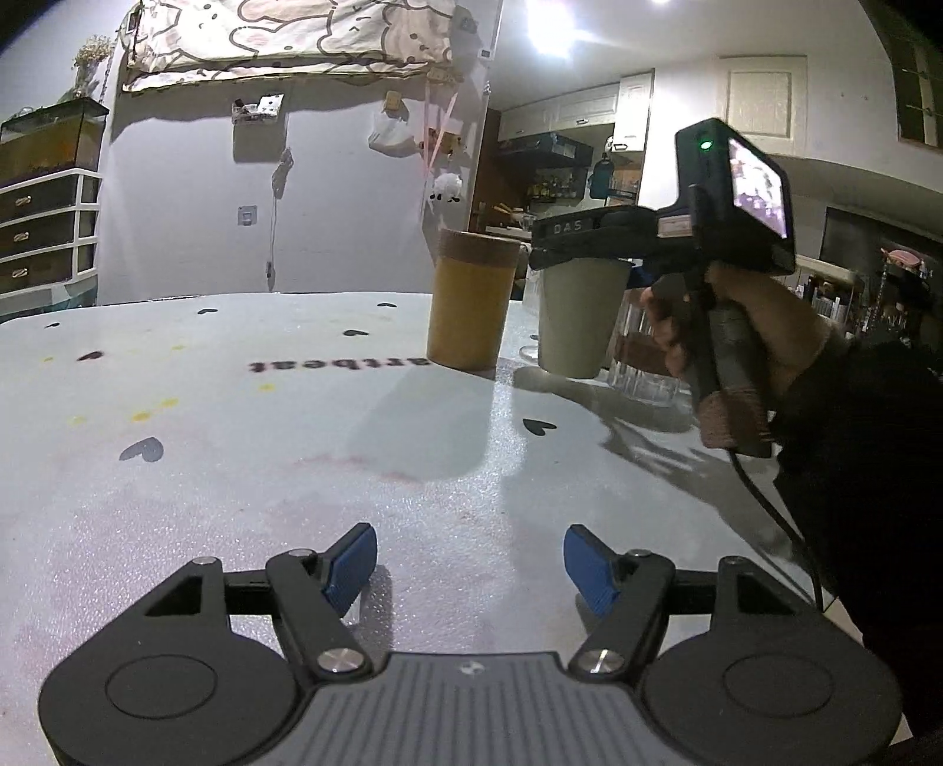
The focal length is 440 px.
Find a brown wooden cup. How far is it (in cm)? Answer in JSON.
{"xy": [472, 301], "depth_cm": 36.5}
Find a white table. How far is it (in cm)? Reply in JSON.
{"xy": [236, 460], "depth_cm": 20.9}
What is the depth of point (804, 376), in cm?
17.9
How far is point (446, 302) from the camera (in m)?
0.371
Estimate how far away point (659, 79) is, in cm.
154.2
